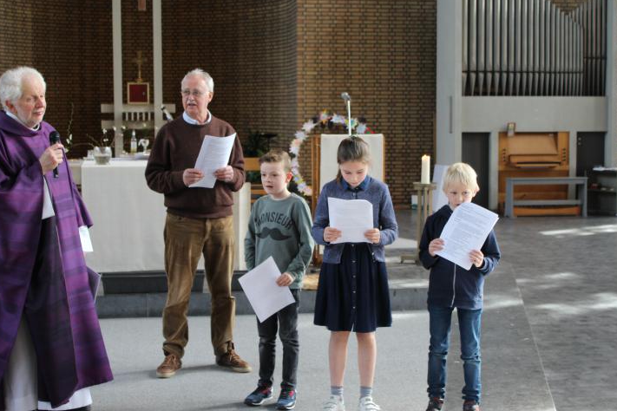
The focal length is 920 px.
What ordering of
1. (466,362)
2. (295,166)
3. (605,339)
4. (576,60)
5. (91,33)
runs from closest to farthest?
(466,362), (605,339), (295,166), (576,60), (91,33)

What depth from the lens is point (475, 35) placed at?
13419mm

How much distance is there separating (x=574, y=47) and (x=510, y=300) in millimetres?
8145

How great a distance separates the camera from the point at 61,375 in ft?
13.6

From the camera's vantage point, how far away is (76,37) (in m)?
16.4

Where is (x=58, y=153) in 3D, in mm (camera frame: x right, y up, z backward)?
(-1108, 233, -4068)

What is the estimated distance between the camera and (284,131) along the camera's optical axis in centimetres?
1496

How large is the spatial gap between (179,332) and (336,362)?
1.28 metres

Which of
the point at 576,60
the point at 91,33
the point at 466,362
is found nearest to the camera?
the point at 466,362

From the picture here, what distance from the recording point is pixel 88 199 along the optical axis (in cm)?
652

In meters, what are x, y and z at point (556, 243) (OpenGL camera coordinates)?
(2.85, -0.43, -10.65)

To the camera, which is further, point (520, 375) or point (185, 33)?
point (185, 33)

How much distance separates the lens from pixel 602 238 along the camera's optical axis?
36.4 feet

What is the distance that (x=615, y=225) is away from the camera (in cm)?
1241

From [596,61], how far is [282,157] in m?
10.8

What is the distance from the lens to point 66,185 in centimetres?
429

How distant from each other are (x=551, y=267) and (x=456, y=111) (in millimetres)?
4891

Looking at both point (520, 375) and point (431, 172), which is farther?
point (431, 172)

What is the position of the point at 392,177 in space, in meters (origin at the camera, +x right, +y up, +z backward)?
(1.33, 0.45, -14.55)

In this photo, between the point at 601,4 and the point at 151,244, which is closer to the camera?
the point at 151,244

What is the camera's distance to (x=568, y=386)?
5013mm

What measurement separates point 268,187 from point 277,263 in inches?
14.7

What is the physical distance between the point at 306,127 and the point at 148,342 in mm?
3068
